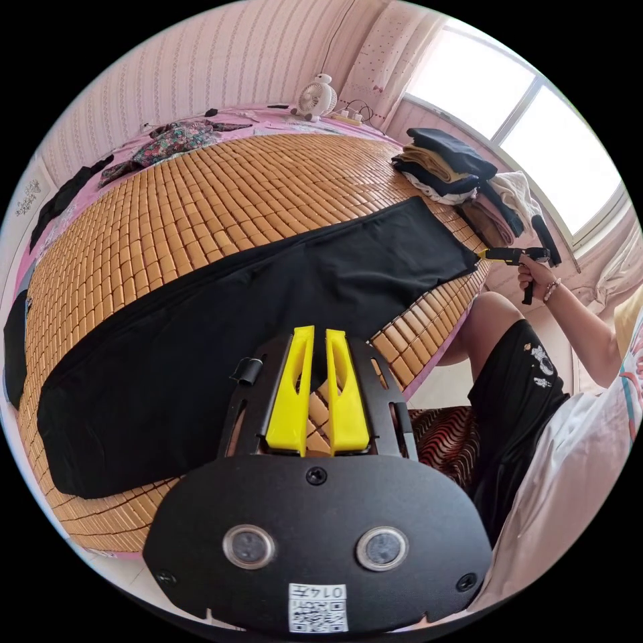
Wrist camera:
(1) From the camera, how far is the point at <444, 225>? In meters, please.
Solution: The depth is 0.518 m.
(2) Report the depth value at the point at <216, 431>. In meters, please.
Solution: The depth is 0.201 m.
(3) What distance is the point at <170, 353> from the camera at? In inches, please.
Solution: Its depth is about 8.5 in.
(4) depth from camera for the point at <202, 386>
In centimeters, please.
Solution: Its depth is about 21.7 cm.
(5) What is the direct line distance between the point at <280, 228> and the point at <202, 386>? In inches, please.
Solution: My estimate is 12.7 in.
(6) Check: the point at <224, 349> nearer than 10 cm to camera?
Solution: No.
